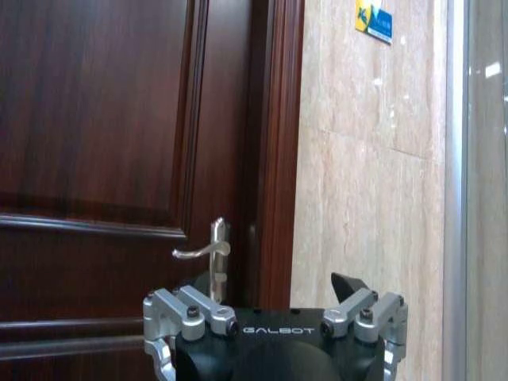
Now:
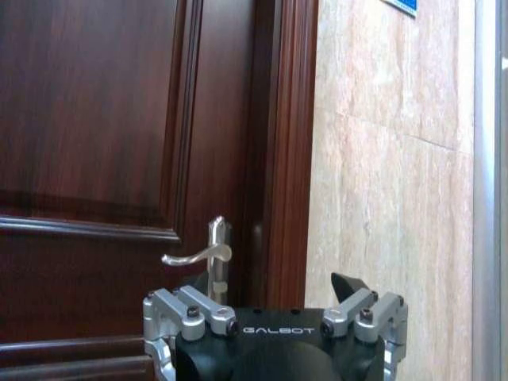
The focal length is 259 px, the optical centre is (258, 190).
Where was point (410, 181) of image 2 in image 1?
[386, 187]
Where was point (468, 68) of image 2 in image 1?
[440, 86]
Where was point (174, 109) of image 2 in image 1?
[181, 127]
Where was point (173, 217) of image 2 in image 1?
[181, 218]
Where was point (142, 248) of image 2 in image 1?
[155, 244]
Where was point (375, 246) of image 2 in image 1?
[354, 243]
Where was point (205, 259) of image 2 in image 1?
[208, 254]
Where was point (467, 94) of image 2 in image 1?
[438, 110]
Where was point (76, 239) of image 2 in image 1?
[102, 236]
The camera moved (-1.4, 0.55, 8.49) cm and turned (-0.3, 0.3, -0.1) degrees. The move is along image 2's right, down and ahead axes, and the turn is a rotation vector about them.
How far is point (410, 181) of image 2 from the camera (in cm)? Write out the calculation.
Same point in image 1: (386, 187)
Lens distortion: small
Corrected for the turn = (386, 187) rotated by (0.3, -0.3, 0.1) degrees = (384, 186)
Shift in x = 384 - 410 = -26 px
Pixels from centre = 384 - 258 = 126 px
Depth = (focal length * move right - pixels from centre * move ahead) / shift = (259 * (-1.4) - 126 * 8.49) / (-26) = (-362.6 - 1069.74) / (-26) = -1432.34 / (-26) = 55.1 cm
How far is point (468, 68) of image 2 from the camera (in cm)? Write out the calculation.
Same point in image 1: (440, 86)
Lens distortion: small, but non-square pixels can throw off triangulation
Depth by eye: about 65.3 cm
